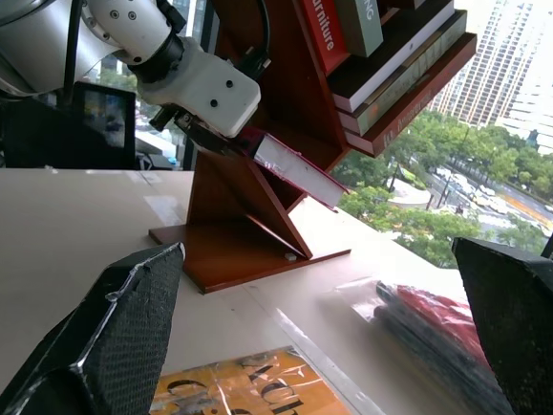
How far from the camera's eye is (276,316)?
44.6 cm

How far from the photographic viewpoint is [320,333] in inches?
16.94

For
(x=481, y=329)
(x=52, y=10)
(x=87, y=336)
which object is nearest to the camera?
(x=87, y=336)

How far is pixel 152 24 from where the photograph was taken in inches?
10.52

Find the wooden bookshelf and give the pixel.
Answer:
(270, 229)

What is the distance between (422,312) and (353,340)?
0.275ft

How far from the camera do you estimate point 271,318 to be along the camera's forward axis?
17.26 inches

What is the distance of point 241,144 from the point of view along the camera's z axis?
13.04 inches

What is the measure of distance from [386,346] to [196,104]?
33.4 cm

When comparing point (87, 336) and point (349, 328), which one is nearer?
point (87, 336)

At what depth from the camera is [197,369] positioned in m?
0.31

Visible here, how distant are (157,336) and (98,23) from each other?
0.24 metres

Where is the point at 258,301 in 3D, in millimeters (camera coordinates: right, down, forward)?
(-22, 117, 467)

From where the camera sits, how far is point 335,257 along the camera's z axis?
62.8 cm

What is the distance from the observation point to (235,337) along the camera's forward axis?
397 mm

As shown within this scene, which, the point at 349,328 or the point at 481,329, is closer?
the point at 481,329

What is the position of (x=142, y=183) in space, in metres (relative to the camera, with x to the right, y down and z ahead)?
(-0.259, -0.047, 0.736)

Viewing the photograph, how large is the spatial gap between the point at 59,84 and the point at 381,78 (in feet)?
1.17
